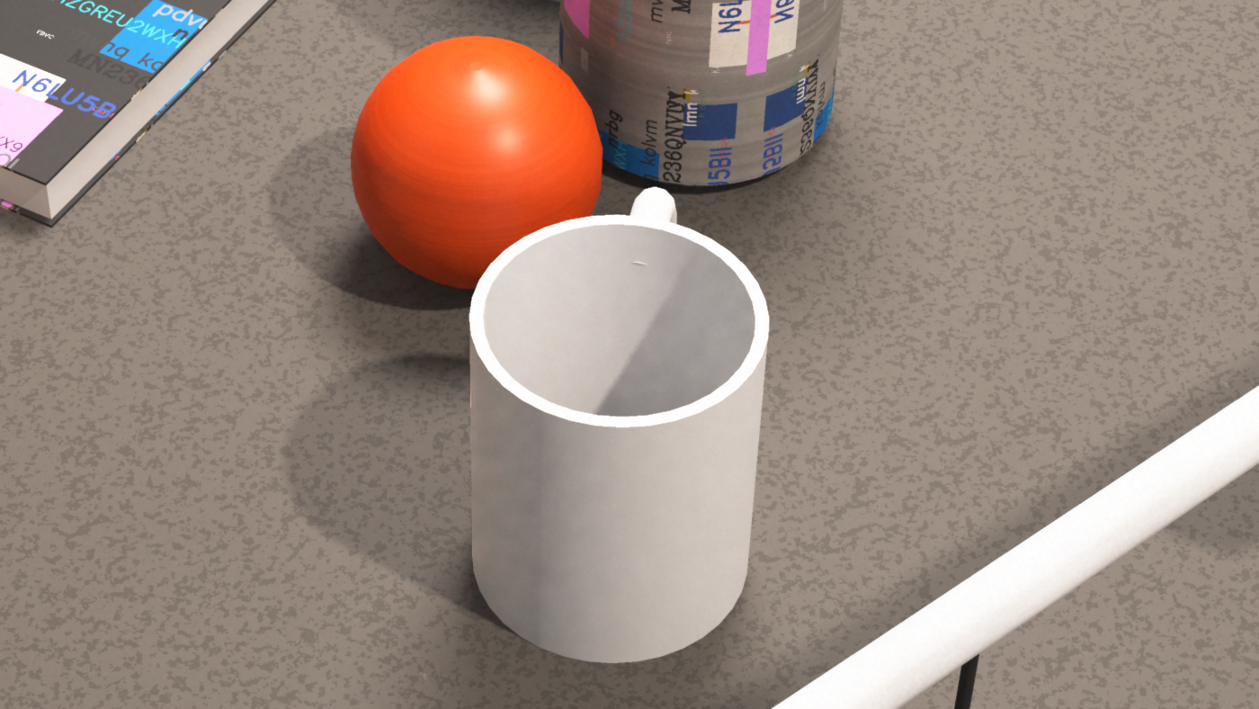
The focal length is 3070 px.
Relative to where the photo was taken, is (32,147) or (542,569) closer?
(542,569)

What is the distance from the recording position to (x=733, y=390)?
2.257ft

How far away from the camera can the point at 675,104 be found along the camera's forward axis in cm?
82.9

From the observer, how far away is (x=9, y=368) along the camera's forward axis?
0.801 m

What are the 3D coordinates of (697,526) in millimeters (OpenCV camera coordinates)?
(16, 40, 712)

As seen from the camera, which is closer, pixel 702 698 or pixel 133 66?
pixel 702 698

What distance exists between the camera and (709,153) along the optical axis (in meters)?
0.841

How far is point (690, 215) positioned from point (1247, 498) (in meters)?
0.173

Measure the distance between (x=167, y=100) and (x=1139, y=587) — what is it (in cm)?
31.1

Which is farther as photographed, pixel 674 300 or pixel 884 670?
pixel 674 300

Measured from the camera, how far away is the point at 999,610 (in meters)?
0.491

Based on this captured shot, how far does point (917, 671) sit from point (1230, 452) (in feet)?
0.241

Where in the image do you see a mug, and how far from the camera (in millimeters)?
[615,491], 694 millimeters

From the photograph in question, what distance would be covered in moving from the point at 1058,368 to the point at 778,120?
103 millimetres

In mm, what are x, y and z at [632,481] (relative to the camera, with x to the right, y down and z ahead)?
(1, 29, 692)

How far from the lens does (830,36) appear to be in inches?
33.04

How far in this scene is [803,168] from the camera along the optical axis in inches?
34.04

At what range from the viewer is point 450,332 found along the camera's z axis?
0.815 meters
